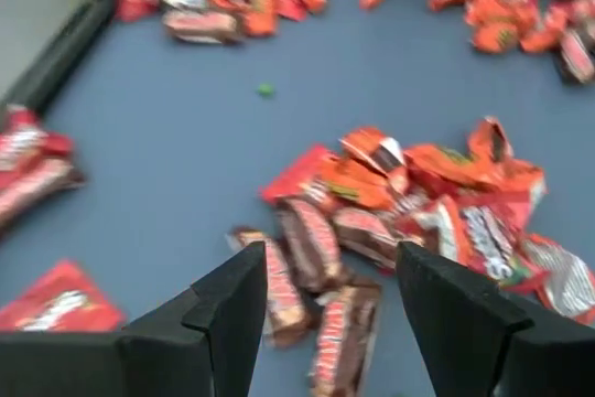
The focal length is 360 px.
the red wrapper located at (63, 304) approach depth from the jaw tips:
125mm
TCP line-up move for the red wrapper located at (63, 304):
Left: 188mm, down: 107mm
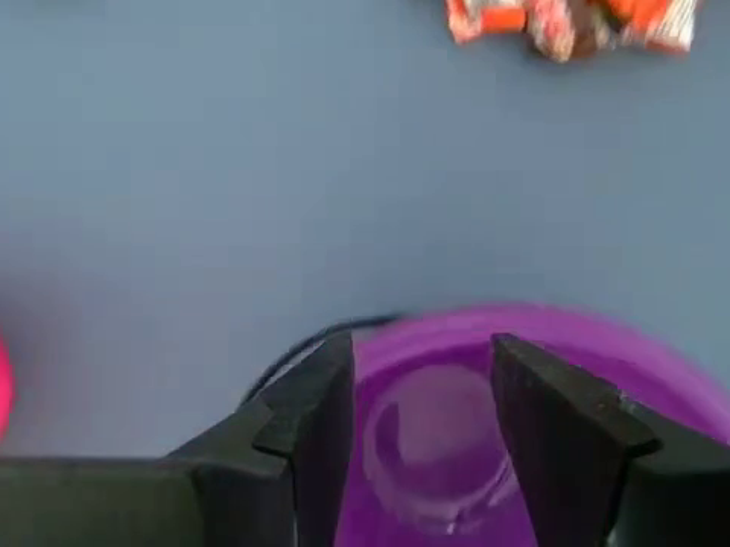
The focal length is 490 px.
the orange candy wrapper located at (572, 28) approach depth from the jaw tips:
163mm
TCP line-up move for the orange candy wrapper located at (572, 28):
Right: 82mm, up: 88mm
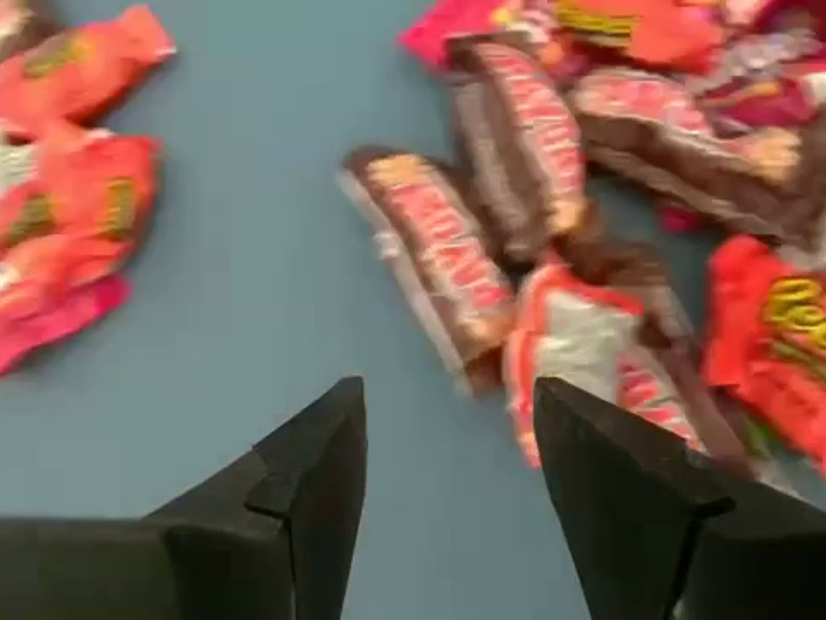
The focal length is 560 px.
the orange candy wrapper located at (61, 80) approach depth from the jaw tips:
153mm
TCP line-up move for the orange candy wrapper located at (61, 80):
Left: 152mm, up: 69mm
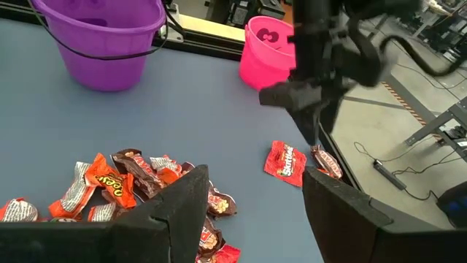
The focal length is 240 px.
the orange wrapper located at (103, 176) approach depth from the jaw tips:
139mm
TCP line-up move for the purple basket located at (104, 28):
Left: 169mm, up: 75mm
